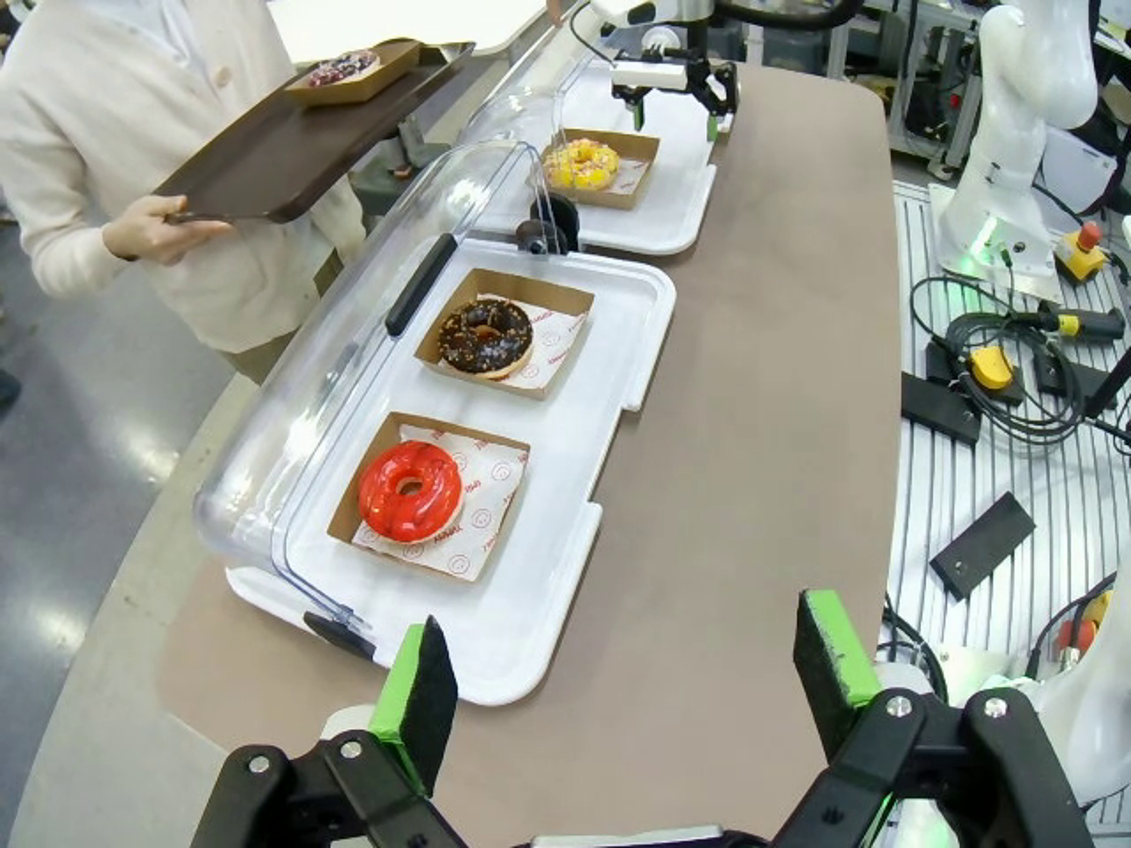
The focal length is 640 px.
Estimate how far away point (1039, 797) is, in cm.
6.1
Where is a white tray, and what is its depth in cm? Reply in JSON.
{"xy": [500, 619], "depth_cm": 48.6}
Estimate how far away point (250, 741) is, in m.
0.45
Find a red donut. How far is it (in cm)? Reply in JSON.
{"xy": [410, 495], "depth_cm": 51.9}
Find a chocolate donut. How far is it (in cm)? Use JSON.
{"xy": [488, 334], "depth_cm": 61.6}
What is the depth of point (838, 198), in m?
0.74
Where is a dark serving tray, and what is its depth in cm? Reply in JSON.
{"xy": [280, 158], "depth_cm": 53.0}
